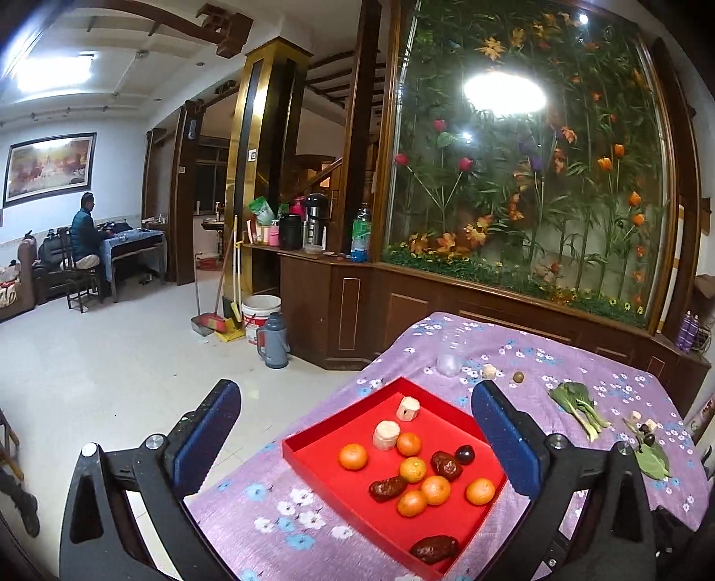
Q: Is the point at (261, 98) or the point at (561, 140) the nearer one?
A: I'd say the point at (561, 140).
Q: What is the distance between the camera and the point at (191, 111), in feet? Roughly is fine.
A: Depth: 8 ft.
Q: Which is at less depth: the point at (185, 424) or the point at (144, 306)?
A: The point at (185, 424) sits closer.
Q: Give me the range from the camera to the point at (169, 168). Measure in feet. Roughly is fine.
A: Looks like 10 ft.
